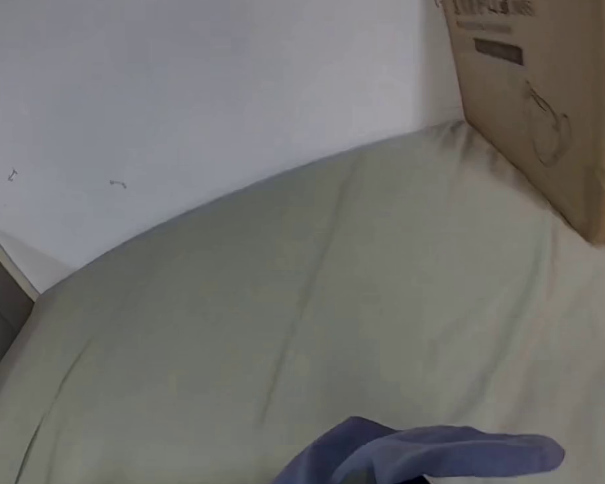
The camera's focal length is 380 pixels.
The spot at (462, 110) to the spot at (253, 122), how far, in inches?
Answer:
20.7 inches
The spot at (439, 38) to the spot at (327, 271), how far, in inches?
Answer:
26.2 inches
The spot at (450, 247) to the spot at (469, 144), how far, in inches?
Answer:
14.7 inches
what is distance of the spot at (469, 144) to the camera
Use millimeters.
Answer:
729 millimeters
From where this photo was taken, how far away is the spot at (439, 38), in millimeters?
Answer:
798 millimeters
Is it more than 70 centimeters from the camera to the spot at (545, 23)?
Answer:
Nope
